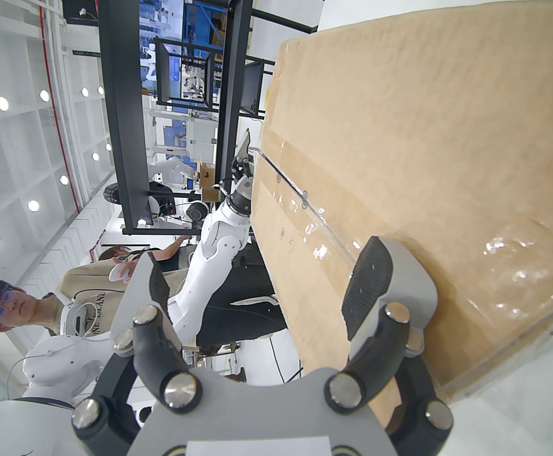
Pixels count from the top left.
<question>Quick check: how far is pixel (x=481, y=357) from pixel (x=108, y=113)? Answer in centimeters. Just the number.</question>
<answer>79.8</answer>
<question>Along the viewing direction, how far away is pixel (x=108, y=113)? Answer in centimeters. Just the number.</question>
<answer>56.6</answer>
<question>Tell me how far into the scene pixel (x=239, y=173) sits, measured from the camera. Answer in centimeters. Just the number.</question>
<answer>42.5</answer>
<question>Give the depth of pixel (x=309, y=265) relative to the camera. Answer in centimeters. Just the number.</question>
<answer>17.3</answer>
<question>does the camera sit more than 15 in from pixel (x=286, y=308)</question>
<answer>Nope</answer>
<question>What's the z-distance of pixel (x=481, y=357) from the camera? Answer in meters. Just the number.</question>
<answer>0.067</answer>
